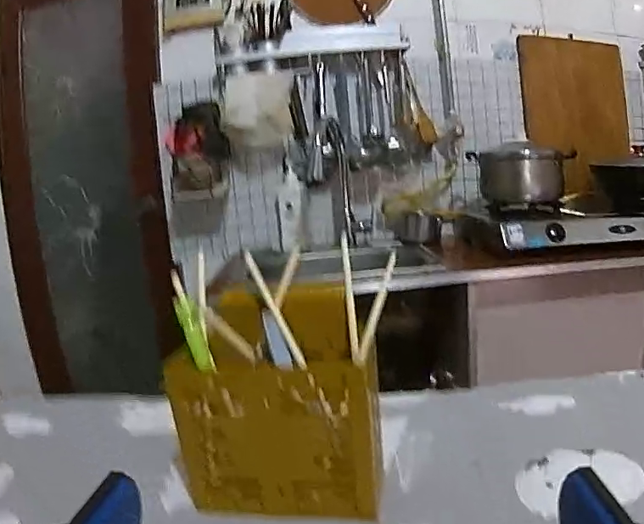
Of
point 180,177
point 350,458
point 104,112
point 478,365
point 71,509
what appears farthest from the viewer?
point 104,112

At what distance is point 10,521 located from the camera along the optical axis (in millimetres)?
364

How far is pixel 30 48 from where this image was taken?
1563 millimetres

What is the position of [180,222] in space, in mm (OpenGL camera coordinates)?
(-466, 137, -1681)

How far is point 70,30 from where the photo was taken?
1.562m

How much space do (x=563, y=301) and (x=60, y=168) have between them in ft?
5.360

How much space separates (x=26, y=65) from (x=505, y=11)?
1.684m

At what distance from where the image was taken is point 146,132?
1.629m

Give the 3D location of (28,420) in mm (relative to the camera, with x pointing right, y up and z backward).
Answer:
(-371, -188, -559)

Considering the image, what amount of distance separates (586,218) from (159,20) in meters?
1.440

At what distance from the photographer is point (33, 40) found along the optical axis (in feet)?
5.114

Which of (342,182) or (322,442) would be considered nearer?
(322,442)

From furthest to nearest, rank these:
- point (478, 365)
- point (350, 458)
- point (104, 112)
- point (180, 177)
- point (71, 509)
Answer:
point (104, 112) > point (180, 177) > point (478, 365) > point (71, 509) > point (350, 458)

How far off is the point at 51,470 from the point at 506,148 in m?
1.285

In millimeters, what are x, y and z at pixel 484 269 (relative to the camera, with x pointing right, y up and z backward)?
(363, -13, -1138)

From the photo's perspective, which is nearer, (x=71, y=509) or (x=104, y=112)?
(x=71, y=509)

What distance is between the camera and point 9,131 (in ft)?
5.261

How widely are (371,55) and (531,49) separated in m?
0.568

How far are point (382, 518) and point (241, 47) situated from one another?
147.6 centimetres

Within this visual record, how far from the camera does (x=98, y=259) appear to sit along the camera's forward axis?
5.599 ft

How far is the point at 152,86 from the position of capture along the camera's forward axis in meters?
1.601

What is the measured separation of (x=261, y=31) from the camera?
1525 millimetres
